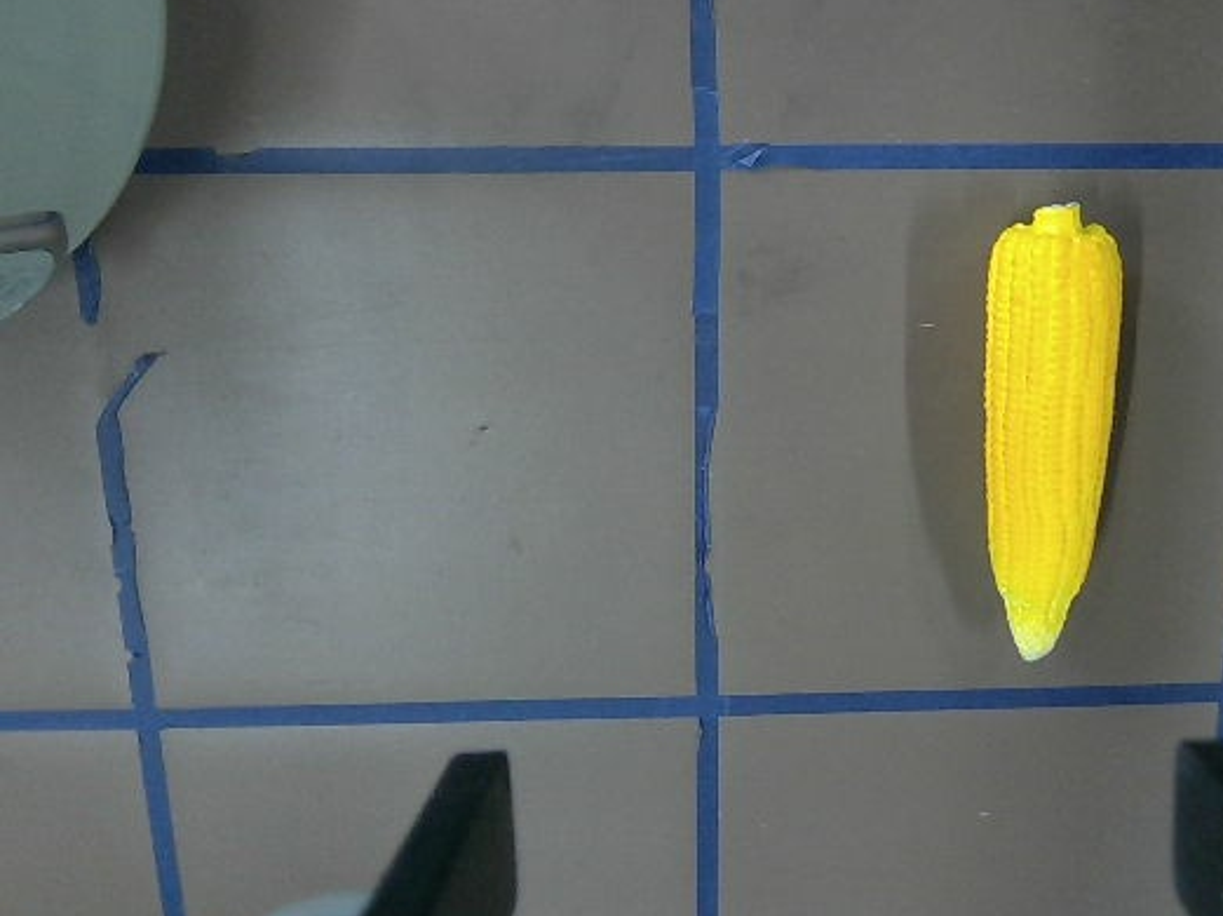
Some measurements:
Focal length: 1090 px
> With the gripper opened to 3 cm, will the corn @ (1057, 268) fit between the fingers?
no
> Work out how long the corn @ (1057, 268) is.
about 18.7 cm
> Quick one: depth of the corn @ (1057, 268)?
about 40.3 cm
